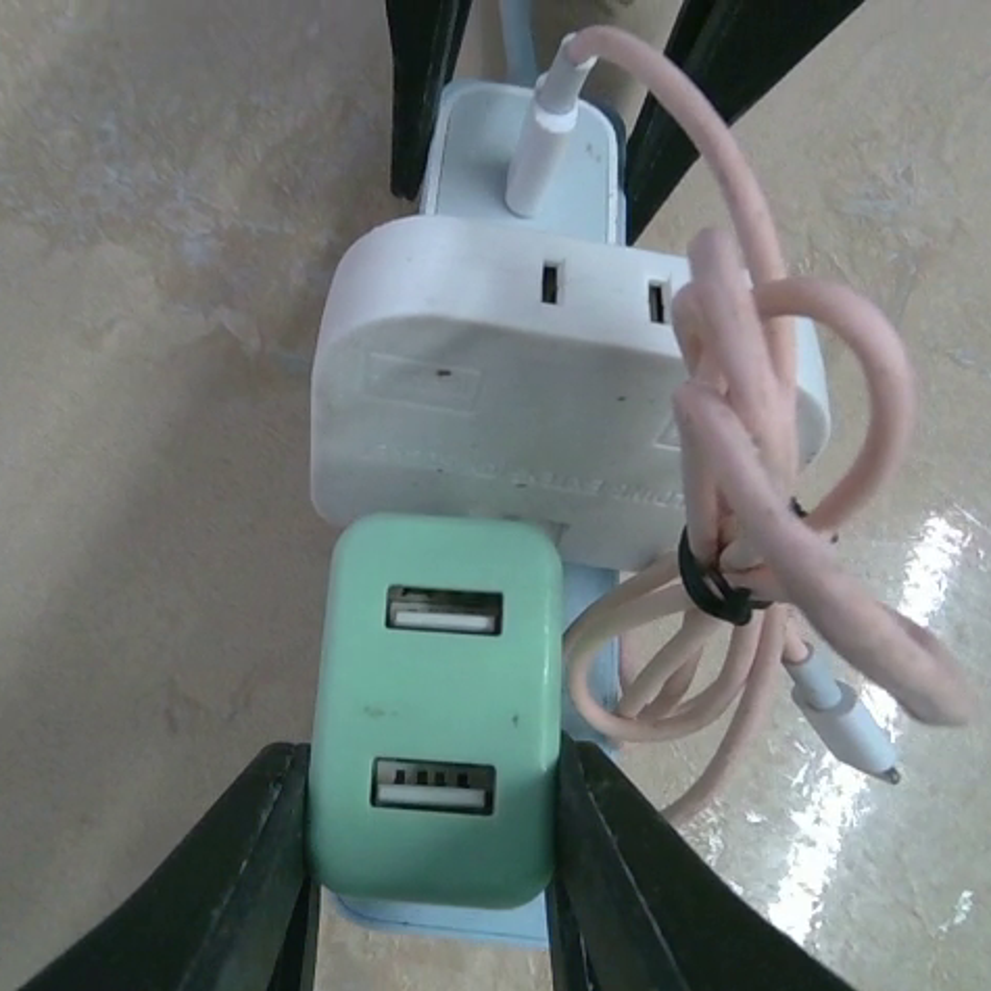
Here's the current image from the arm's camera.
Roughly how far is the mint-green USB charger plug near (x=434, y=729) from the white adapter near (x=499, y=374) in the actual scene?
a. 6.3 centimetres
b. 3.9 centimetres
b
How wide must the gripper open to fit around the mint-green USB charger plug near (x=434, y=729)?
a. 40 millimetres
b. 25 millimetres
b
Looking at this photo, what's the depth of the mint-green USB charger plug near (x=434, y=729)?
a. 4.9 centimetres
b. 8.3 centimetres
b
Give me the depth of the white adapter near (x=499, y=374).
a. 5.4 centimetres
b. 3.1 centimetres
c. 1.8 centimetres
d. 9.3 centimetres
d
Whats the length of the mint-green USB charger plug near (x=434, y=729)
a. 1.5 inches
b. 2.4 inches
a
